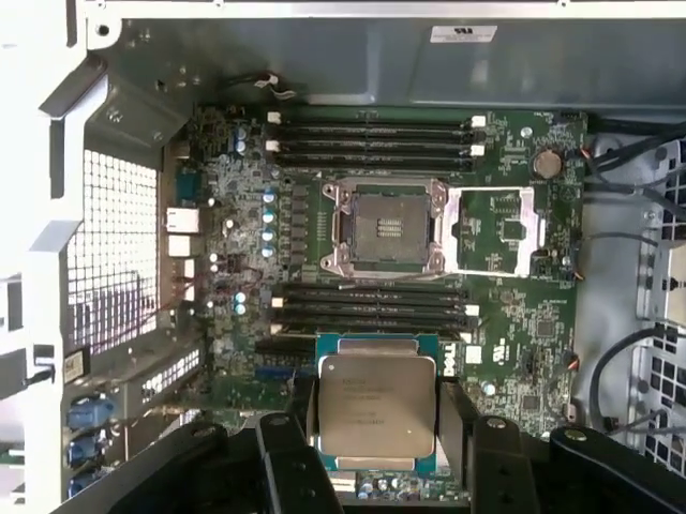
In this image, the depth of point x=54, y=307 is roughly 18.4 cm.
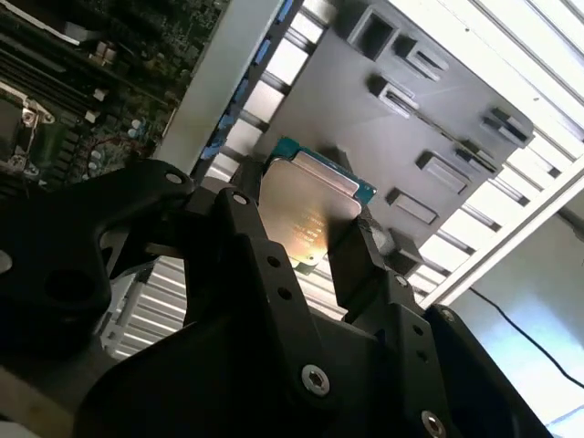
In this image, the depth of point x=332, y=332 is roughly 8.5 cm.
